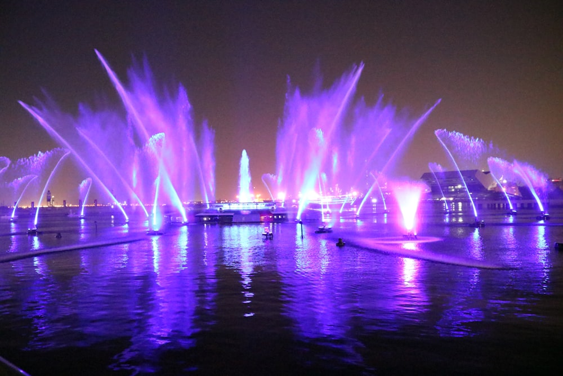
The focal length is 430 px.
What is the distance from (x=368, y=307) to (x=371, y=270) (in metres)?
7.57

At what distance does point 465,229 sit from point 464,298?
36.6m

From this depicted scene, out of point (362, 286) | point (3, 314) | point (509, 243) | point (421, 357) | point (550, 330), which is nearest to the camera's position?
point (421, 357)

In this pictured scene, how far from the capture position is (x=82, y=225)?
76.8 metres

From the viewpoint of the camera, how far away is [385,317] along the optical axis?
477 inches

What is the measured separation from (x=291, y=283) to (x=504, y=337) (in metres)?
8.93

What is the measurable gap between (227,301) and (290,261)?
10196 millimetres

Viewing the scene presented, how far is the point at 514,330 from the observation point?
10.8 metres

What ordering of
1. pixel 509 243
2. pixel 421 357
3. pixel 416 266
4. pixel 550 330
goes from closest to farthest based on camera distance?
pixel 421 357 < pixel 550 330 < pixel 416 266 < pixel 509 243

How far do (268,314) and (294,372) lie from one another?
4.28 m

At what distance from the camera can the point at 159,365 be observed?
352 inches

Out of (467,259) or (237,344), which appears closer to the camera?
(237,344)

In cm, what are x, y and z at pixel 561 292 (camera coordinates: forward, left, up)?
(1472, -950, -356)

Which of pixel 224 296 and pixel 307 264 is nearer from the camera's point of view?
pixel 224 296

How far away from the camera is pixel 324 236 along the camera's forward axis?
139 ft

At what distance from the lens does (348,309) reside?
1313 cm

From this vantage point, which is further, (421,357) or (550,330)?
(550,330)

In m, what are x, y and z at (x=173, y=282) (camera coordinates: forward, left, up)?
(18.33, 4.56, -3.98)

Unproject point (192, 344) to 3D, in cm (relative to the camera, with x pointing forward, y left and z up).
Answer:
(1018, 208, -368)

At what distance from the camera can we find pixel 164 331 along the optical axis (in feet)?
36.7

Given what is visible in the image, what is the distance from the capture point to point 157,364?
8.98 meters

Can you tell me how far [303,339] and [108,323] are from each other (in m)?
5.56

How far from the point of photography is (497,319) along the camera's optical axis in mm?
11672
